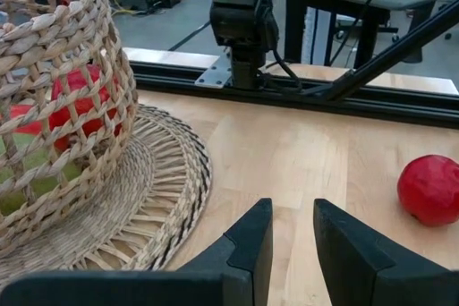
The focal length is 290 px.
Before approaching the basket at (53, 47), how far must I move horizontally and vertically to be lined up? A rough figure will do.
144 mm left; 62 mm up
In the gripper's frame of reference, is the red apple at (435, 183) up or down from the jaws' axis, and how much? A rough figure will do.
51 mm down
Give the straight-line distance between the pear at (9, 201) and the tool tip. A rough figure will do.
200 mm
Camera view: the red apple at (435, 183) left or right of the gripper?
Right
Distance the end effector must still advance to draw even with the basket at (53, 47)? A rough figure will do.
98 mm
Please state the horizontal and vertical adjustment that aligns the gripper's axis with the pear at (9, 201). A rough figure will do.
182 mm left; 35 mm down
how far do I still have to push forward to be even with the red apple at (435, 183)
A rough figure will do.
145 mm
